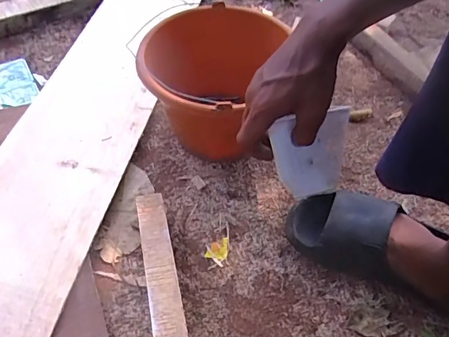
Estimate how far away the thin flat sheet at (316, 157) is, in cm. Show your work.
Endpoints: (330, 107), (330, 192)
Actual size ~ 9.5 cm
Size in the image = 192 - 107 = 85 px
Focal length ~ 430 px
Distance = focal length * actual size / size in the image = 430 * 9.5 / 85 = 48.1 cm
